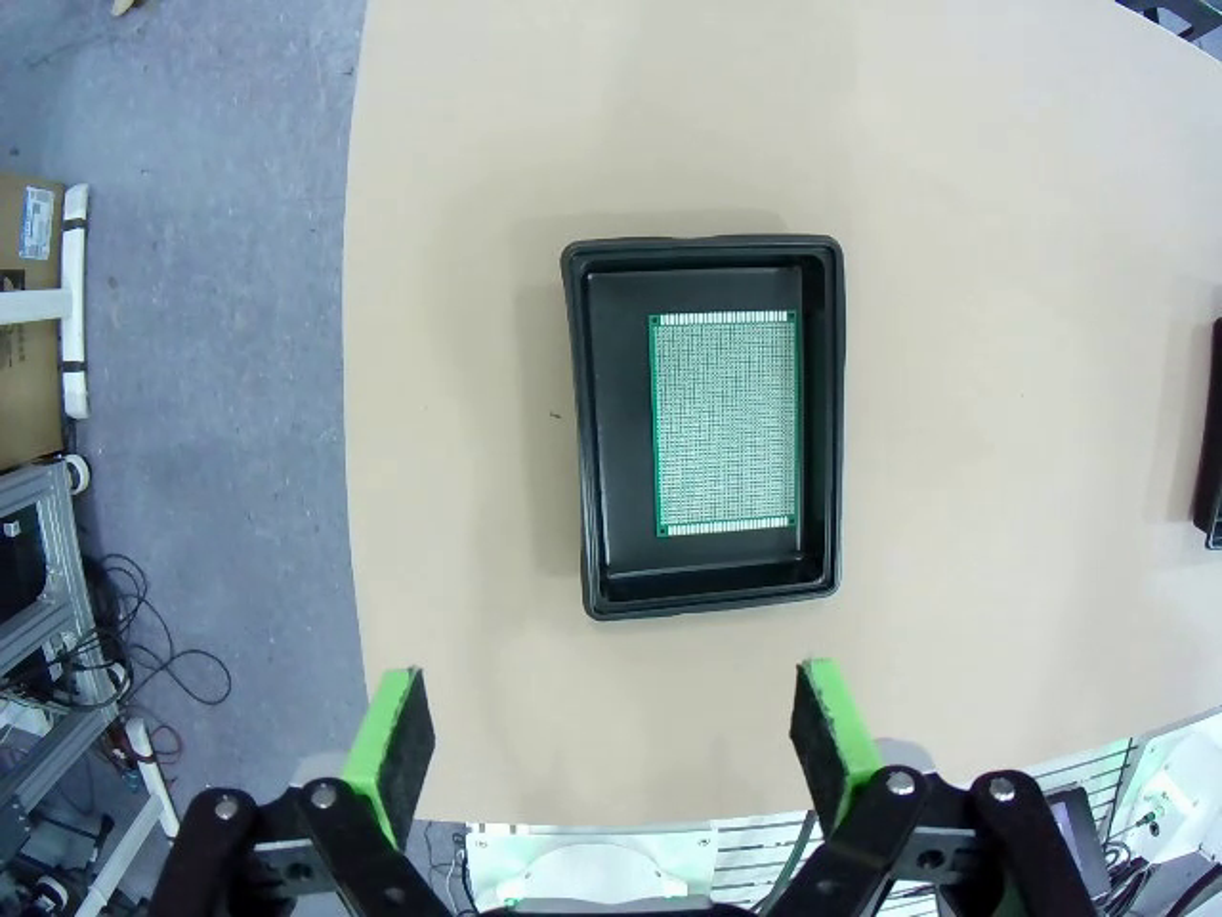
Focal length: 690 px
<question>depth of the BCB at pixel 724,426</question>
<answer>360 millimeters</answer>
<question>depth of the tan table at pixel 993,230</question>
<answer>349 millimeters</answer>
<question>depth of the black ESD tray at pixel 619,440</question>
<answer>358 millimeters</answer>
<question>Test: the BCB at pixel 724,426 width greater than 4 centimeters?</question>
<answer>yes</answer>
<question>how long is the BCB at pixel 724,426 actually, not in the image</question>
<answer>119 millimeters</answer>
